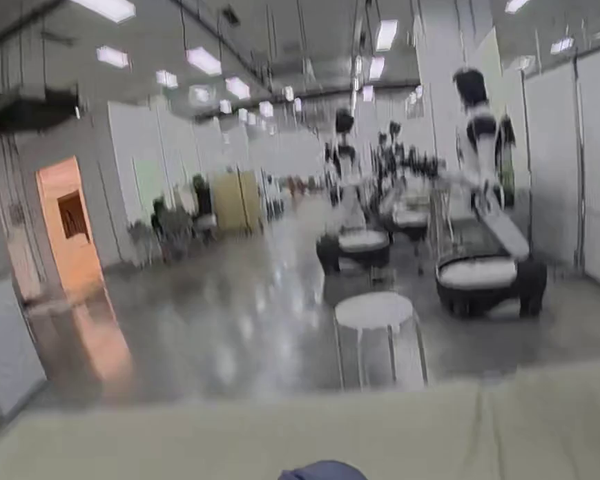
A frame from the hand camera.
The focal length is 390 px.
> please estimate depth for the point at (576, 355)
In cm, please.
about 165.1 cm
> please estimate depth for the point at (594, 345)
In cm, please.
about 170.7 cm
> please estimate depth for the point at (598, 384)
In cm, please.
about 71.2 cm
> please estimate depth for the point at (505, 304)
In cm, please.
about 220.9 cm
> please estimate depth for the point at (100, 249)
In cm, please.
about 713.4 cm
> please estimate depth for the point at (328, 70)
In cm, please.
about 770.9 cm
